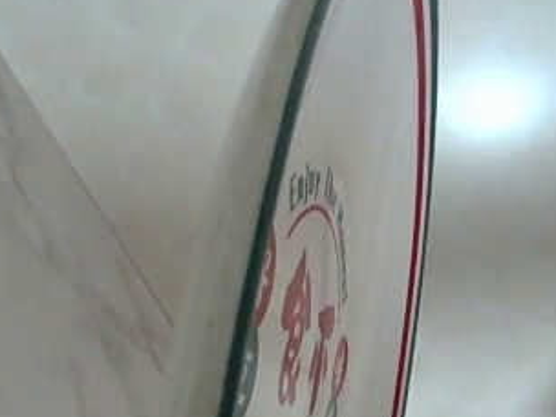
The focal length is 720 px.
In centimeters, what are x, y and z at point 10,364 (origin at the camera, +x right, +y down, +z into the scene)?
(-13.5, 7.8, 34.0)

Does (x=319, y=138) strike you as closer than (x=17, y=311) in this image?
Yes

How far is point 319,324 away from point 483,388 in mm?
423

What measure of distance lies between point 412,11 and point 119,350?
1.133ft

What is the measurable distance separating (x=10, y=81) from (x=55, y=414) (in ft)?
0.637

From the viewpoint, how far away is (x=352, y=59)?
0.467 feet

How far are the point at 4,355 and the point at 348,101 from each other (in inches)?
10.27

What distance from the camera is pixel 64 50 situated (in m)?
0.406

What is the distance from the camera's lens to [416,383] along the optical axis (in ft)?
1.791

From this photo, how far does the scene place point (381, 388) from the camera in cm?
20.3

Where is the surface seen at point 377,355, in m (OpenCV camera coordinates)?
(0.027, 0.040, 0.200)

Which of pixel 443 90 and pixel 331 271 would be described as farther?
pixel 443 90

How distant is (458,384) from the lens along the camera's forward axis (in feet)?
1.785

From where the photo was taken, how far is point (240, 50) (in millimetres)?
401

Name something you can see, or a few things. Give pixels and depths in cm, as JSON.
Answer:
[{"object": "thin round glossy plate", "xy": [306, 225], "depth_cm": 14.0}]

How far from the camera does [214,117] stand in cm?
42.6

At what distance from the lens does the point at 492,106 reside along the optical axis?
0.411 meters

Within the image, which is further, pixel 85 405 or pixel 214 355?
pixel 85 405
